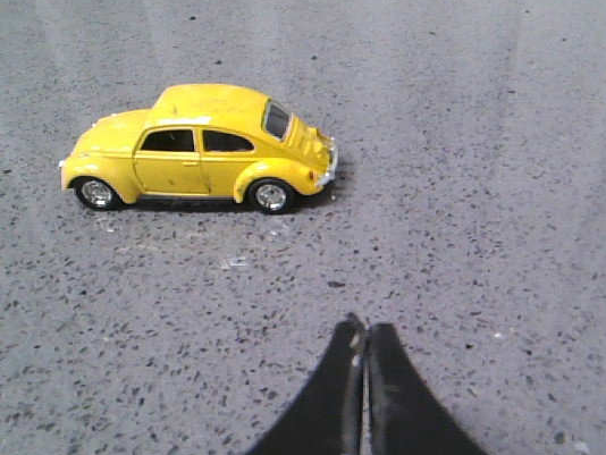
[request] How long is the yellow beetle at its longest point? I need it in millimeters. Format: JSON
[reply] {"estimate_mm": 107}
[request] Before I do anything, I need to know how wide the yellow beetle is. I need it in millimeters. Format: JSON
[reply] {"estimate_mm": 48}
